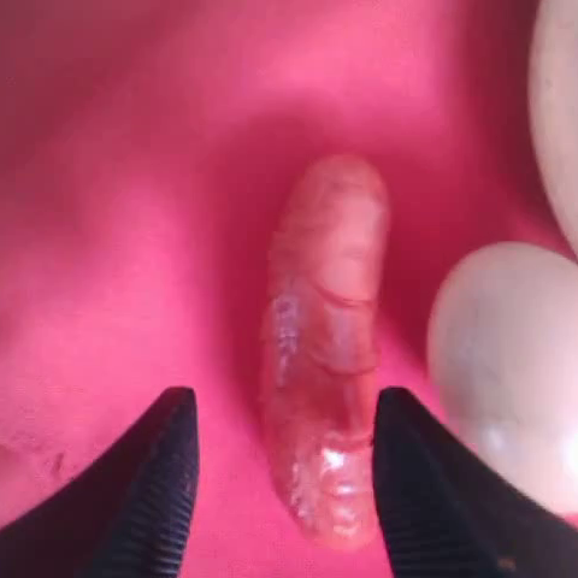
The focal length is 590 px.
I need to move sideways to line up with the sausage near (x=323, y=301), and the move is 0.8 cm right.
In the wrist camera frame, the gripper points at the sausage near (x=323, y=301) by going up.
The approach depth from the fingertips to the sausage near (x=323, y=301) is about 2.4 cm.
